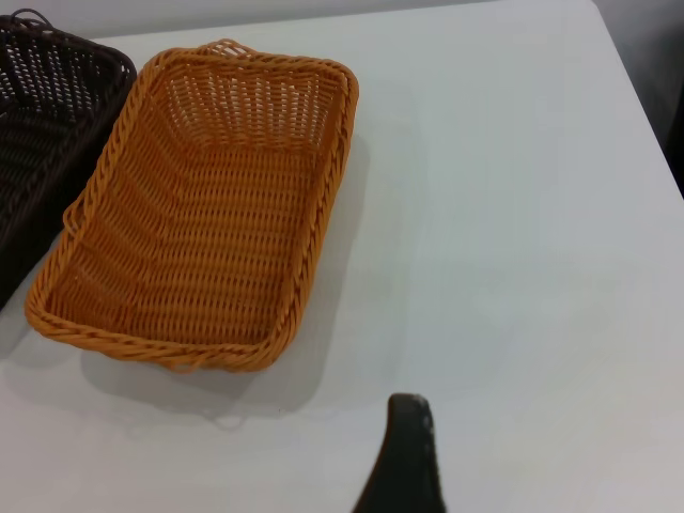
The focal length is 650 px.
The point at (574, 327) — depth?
The camera sees the point at (574, 327) at a depth of 510 millimeters.
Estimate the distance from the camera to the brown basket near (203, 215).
The range from the camera to the brown basket near (203, 215) is 596 millimeters.
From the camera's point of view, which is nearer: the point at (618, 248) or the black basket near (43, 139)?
Depth-wise, of the point at (618, 248) and the black basket near (43, 139), the nearer is the point at (618, 248).
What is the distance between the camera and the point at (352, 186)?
The camera sees the point at (352, 186) at a depth of 600 millimeters.
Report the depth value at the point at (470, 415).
The point at (470, 415) sits 480 millimeters from the camera.
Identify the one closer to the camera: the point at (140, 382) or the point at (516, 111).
The nearer to the camera, of the point at (140, 382) and the point at (516, 111), is the point at (140, 382).
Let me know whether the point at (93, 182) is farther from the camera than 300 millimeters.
yep
